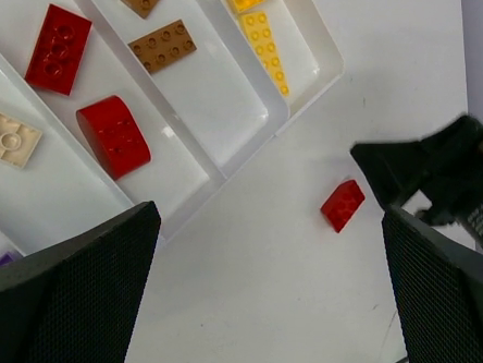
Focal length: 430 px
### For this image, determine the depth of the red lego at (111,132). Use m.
I'd say 0.329 meters.

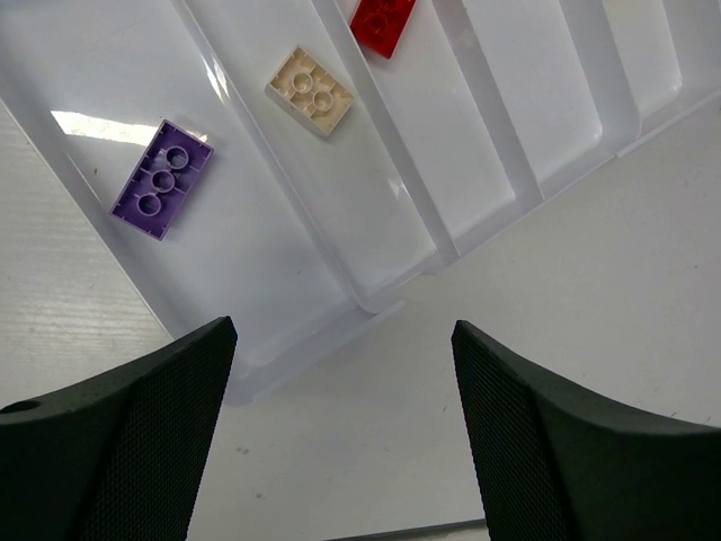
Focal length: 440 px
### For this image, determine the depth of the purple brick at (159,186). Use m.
I'd say 0.261 meters.

